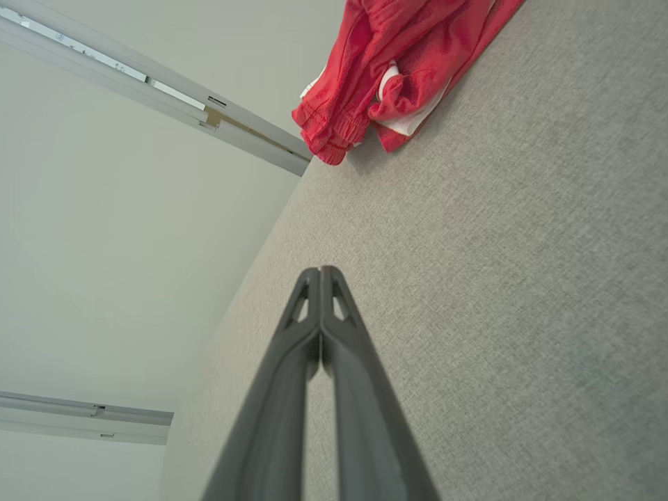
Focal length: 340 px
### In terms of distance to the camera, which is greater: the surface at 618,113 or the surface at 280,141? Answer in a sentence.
Of the surface at 618,113 and the surface at 280,141, the more distant from the viewpoint is the surface at 280,141.

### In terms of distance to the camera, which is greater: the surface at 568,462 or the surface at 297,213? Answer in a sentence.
Of the surface at 568,462 and the surface at 297,213, the more distant from the viewpoint is the surface at 297,213.

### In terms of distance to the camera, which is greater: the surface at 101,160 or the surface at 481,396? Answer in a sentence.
Of the surface at 101,160 and the surface at 481,396, the more distant from the viewpoint is the surface at 101,160.

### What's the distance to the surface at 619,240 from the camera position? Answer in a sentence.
The camera is separated from the surface at 619,240 by 14.5 centimeters.

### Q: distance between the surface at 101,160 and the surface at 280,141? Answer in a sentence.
The direct distance between the surface at 101,160 and the surface at 280,141 works out to 36.3 centimeters.

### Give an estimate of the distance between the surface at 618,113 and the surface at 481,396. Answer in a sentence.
In the real scene, the surface at 618,113 and the surface at 481,396 are separated by 14.2 centimeters, point to point.

